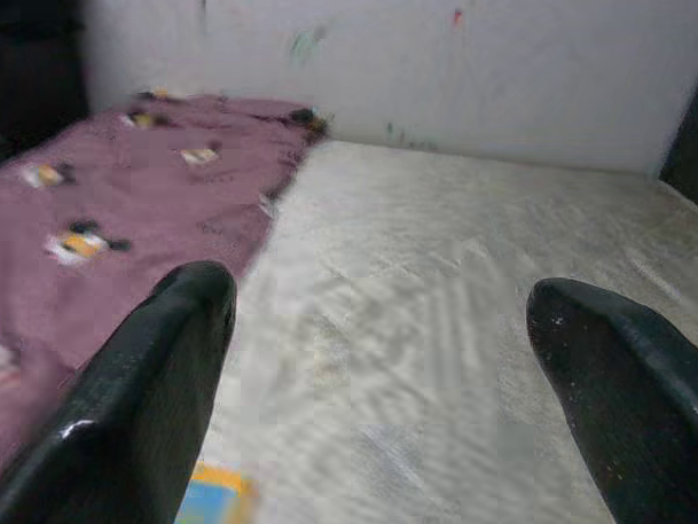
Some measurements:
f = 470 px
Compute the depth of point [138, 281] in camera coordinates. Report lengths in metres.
0.716
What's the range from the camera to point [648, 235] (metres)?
1.095
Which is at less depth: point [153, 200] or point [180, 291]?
point [180, 291]
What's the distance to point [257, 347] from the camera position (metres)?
0.646
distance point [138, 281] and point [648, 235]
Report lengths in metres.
1.103
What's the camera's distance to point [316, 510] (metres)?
0.457
